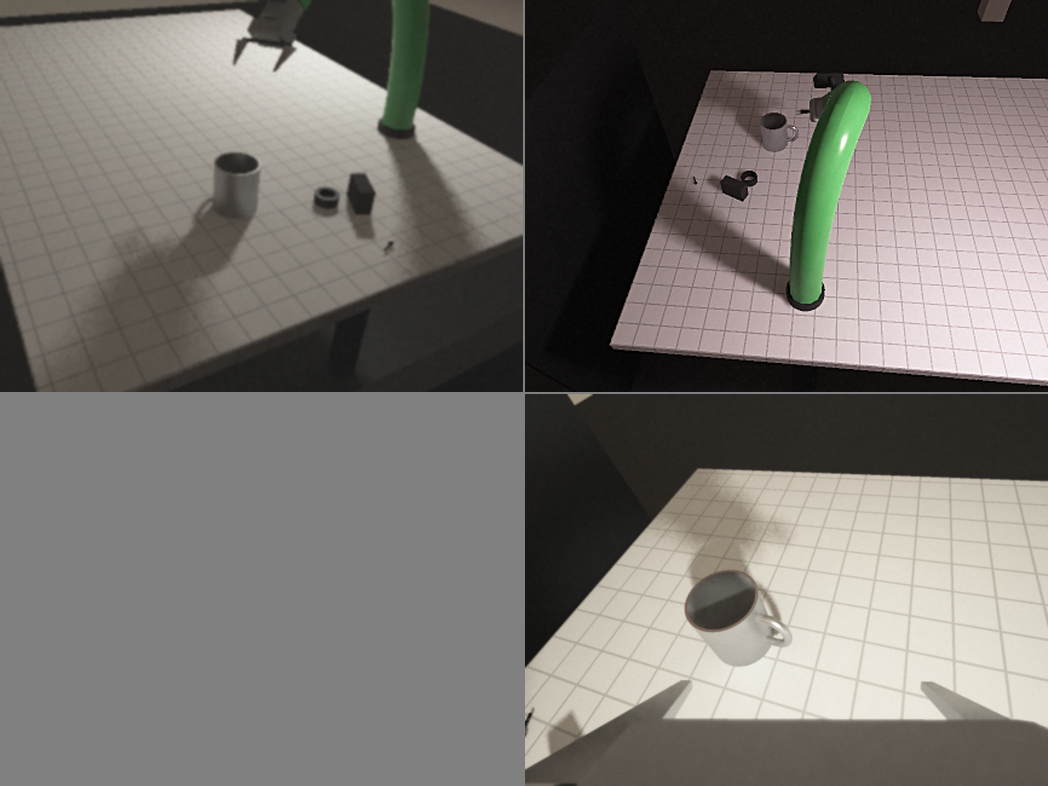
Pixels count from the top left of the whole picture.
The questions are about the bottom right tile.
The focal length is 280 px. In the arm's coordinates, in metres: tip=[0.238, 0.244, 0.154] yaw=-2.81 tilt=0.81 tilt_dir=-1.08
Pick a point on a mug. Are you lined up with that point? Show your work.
Mug: at (725, 609)
Where the gripper would land if lowered vertically: (824, 750)
Error right in the picture ≈ -0.117 m
Error up in the picture ≈ 0.163 m
Picture right, in the arm's axes = (cos(yaw), sin(yaw)) = (cos(-2.81), sin(-2.81)) = (-0.946, -0.326)
Picture up, in the arm's axes = (-sin(yaw), cos(yaw)) = (0.326, -0.946)
Move = error right × picture right + error up × picture up = -0.117 × (-0.946, -0.326) + 0.163 × (0.326, -0.946) = (0.164, -0.116) m
New position = tip + move = (0.238, 0.244) + (0.164, -0.116) = (0.402, 0.128) m
Length of the move = √(0.164² + (-0.116)²) = 0.201 m
Lined up (within 0.02 m)? 0.201 ≥ 0.02, so no
